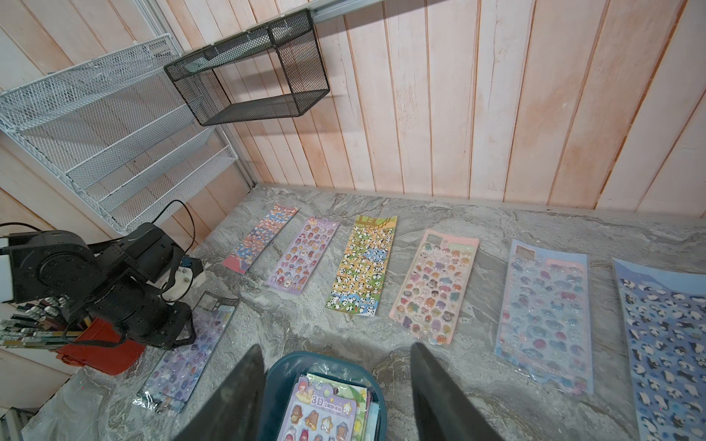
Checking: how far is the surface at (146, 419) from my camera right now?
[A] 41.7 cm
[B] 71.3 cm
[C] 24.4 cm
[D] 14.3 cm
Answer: A
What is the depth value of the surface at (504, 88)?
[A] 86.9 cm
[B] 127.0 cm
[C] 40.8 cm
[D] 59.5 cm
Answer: C
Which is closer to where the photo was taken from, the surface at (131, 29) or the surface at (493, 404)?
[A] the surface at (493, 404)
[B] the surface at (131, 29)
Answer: A
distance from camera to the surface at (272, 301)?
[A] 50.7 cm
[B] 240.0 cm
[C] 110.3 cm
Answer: A
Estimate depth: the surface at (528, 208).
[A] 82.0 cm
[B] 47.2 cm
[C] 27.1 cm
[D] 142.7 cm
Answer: B
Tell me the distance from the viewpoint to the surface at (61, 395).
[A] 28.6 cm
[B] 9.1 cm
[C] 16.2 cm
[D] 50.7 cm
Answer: D
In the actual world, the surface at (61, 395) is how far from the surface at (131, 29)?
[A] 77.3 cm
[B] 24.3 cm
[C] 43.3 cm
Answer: A
